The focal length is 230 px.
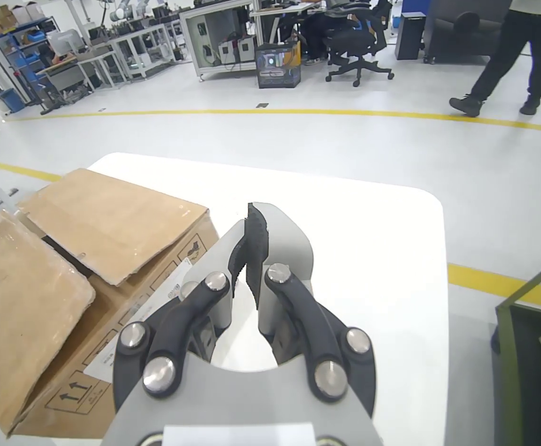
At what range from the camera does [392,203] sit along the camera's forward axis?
432mm

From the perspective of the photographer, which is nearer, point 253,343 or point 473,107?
point 253,343

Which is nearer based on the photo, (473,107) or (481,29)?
(473,107)

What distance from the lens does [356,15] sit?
2069mm

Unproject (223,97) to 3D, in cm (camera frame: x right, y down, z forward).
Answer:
(-57.1, -151.2, 268.3)

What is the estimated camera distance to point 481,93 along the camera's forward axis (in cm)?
166.7

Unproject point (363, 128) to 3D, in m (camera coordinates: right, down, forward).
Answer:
(0.732, -0.745, 1.825)

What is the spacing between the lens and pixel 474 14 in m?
2.072

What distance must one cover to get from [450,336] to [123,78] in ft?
18.684

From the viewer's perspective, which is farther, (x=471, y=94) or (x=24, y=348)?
(x=471, y=94)

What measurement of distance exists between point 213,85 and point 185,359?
3.650 metres

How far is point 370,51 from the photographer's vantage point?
7.498 feet

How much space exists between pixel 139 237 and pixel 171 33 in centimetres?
604.0

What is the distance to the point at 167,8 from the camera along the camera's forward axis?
410.5 cm

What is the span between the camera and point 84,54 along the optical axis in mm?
3726

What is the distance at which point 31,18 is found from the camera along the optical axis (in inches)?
128.49

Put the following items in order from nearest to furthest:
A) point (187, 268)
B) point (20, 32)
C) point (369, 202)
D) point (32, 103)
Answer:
point (187, 268) → point (369, 202) → point (20, 32) → point (32, 103)

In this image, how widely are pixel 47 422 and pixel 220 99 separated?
303.2cm

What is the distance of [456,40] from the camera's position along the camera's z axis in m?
2.342

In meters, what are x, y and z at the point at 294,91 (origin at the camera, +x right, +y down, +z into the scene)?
(0.264, -1.451, 2.500)

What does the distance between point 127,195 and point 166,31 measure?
568.1cm

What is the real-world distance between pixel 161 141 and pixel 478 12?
3.415 meters

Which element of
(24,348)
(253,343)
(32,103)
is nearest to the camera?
(24,348)
